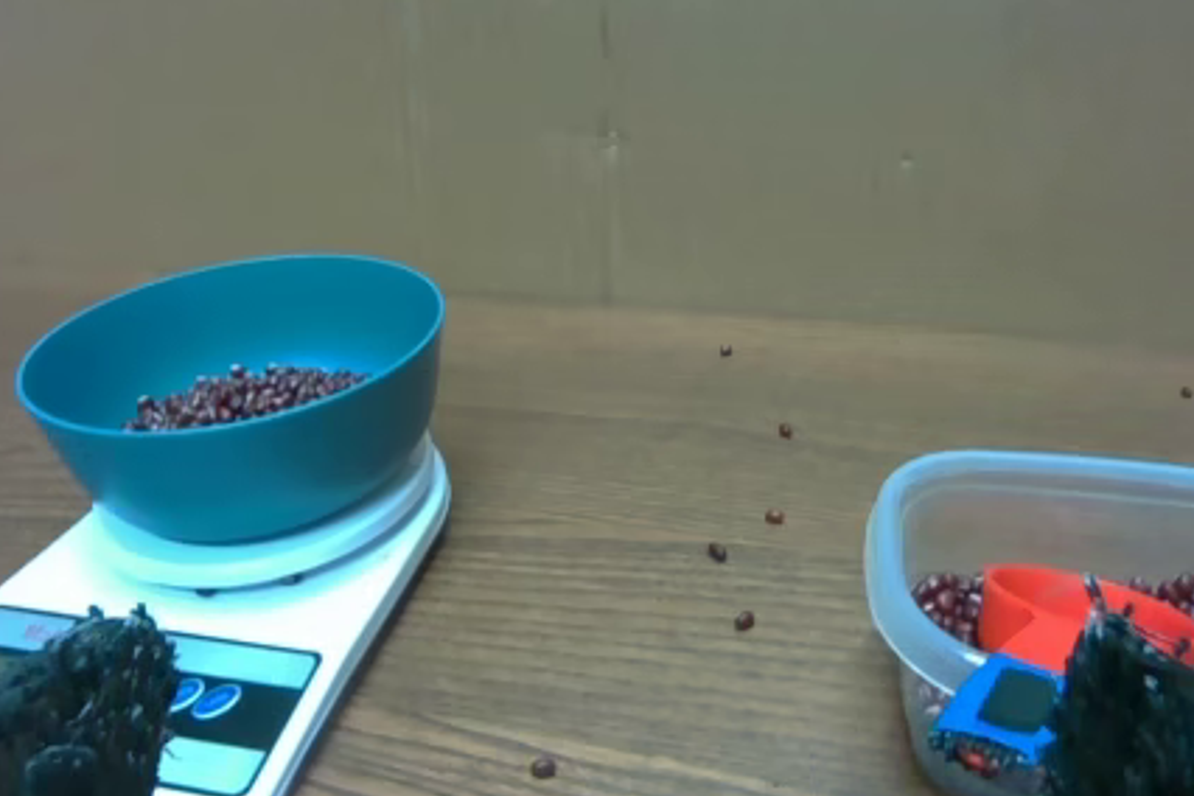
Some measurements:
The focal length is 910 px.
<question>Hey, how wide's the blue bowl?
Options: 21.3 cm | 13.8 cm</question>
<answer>13.8 cm</answer>
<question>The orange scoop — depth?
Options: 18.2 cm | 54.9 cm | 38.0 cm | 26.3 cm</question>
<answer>26.3 cm</answer>
